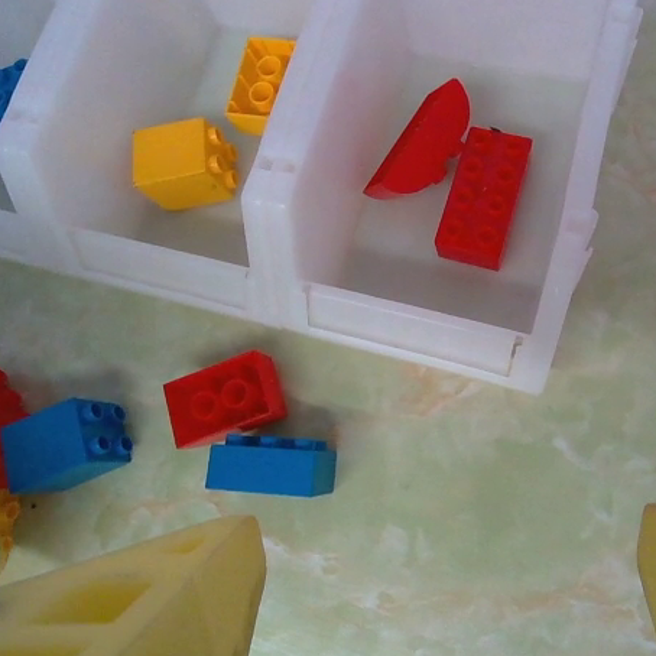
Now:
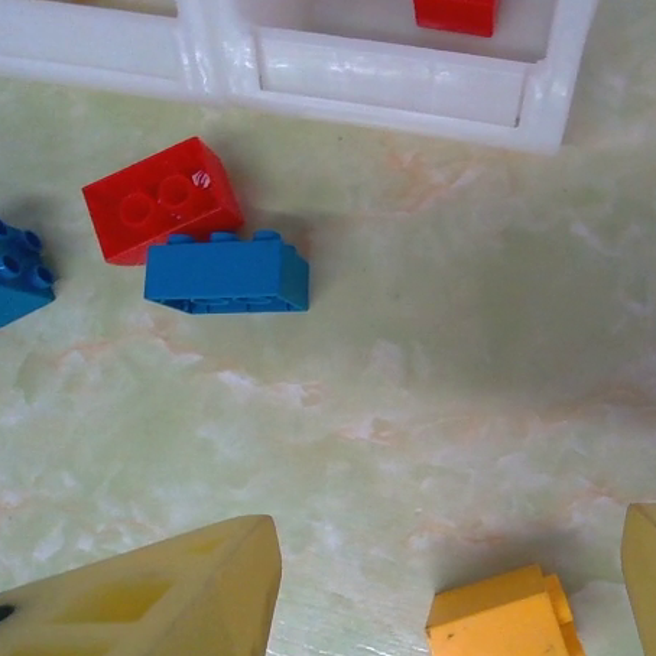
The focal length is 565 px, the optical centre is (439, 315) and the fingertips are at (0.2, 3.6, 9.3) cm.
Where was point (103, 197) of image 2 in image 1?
[178, 392]
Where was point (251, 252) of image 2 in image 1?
[291, 459]
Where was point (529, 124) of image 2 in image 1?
[518, 375]
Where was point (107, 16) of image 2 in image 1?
[196, 261]
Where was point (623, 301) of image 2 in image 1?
[592, 509]
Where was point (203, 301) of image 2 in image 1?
[250, 491]
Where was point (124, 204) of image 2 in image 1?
[195, 399]
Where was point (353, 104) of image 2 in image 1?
[380, 345]
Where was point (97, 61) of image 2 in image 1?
[185, 289]
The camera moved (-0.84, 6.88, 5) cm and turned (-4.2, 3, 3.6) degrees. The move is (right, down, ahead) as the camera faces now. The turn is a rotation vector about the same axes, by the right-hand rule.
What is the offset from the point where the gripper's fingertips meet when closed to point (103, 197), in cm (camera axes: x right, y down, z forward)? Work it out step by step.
Same point in image 1: (178, 392)
Lens distortion: small
Corrected for the turn = (178, 392) rotated by (4.2, -3, -3.6) degrees = (148, 369)
Parallax in y = 369 - 197 = 172 px
Pixels from centre = 369 - 315 = 54 px
Depth = (focal length * move down - pixels from centre * move ahead) / parallax = (565 * 6.88 - 54 * 5) / 172 = (3887.2 - 270) / 172 = 3617.2 / 172 = 21.0 cm
Right of the camera: about -12.6 cm
Down from the camera: about -4.5 cm
Offset = (right, down, depth) - fingertips = (-12.6, -4.5, 21.0) - (0.2, 3.6, 9.3) = (-12.8, -8.1, 11.7) cm
Between the fingers? no
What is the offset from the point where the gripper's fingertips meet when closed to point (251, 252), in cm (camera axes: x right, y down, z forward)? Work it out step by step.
Same point in image 1: (291, 459)
Lens distortion: small
Corrected for the turn = (291, 459) rotated by (4.2, -3, -3.6) degrees = (270, 427)
Parallax in y = 427 - 252 = 175 px
Pixels from centre = 427 - 315 = 112 px
Depth = (focal length * move down - pixels from centre * move ahead) / parallax = (565 * 6.88 - 112 * 5) / 175 = (3887.2 - 560) / 175 = 3327.2 / 175 = 19.0 cm
Right of the camera = (x - centre x) * depth / focal length = (251 - 439) * 19.0 / 565 = -6.3 cm
Down from the camera = (y - centre y) * depth / focal length = (252 - 315) * 19.0 / 565 = -2.1 cm
Offset = (right, down, depth) - fingertips = (-6.3, -2.1, 19.0) - (0.2, 3.6, 9.3) = (-6.5, -5.7, 9.7) cm
Between the fingers? no
